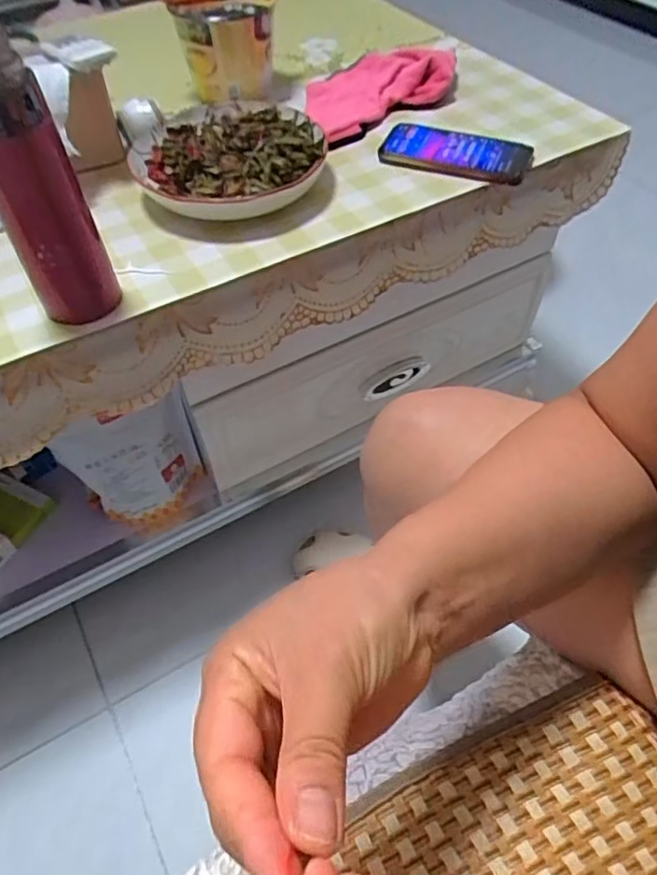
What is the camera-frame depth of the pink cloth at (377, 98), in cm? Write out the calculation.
Edges: (310, 118), (456, 56)
Physical span parallel to the image plane ≈ 21.1 cm
Apparent span = sqrt((456 - 310)^2 + (118 - 56)^2) = 159 px
Focal length ≈ 590 px
Distance = focal length * physical span / apparent span = 590 * 21.1 / 159 = 78.3 cm
